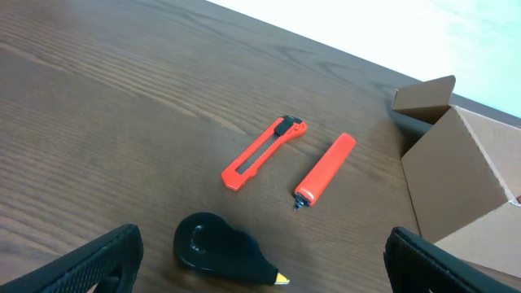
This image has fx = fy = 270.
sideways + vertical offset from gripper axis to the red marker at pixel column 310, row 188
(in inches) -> 1.8 to the right / 3.0 down
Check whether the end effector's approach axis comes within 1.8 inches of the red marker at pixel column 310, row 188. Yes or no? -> No
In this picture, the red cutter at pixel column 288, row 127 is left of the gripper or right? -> right
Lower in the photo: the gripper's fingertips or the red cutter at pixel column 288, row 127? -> The gripper's fingertips
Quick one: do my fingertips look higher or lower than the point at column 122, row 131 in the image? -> Lower
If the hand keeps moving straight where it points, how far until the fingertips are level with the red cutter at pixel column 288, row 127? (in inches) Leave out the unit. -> 9.2
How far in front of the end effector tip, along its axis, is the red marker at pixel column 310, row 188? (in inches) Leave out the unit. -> 5.5
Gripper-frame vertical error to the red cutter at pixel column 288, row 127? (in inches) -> 1.9 down
